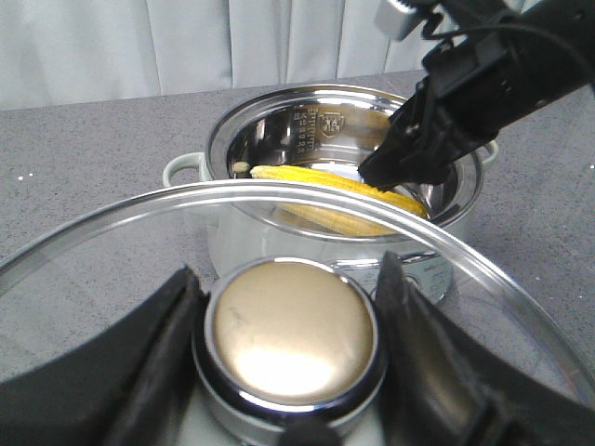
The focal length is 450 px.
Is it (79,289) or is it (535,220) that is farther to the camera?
(535,220)

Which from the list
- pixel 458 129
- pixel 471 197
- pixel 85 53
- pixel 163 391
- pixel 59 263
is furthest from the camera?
pixel 85 53

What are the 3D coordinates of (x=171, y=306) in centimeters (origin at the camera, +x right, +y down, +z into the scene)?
(-2.6, 2.2, 9.5)

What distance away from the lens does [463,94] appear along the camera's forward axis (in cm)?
28.8

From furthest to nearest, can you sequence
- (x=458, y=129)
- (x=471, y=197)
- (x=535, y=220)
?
1. (x=535, y=220)
2. (x=471, y=197)
3. (x=458, y=129)

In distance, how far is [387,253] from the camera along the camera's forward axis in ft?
0.416

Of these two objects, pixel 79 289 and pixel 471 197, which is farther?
pixel 79 289

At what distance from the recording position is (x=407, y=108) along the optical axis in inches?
12.09

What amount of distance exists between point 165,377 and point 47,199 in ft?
1.692

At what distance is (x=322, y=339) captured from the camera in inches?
3.80

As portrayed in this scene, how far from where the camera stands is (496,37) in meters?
0.270

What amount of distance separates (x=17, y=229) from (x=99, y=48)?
301mm

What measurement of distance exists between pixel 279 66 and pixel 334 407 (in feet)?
2.394

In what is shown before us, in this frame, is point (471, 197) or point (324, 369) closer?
point (324, 369)

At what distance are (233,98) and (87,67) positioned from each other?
0.215m

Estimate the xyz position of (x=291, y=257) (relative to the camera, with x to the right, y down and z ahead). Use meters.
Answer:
(-0.002, 0.014, 0.114)

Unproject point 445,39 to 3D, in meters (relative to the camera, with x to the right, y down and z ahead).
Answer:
(0.098, -0.108, 0.305)

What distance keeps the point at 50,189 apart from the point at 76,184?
0.028m

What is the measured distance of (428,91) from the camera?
30.4 centimetres

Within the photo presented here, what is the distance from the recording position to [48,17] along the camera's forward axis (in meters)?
0.612

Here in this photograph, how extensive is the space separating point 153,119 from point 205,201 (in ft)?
1.703

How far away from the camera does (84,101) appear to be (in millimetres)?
702

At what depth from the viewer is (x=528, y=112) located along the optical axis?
0.936ft
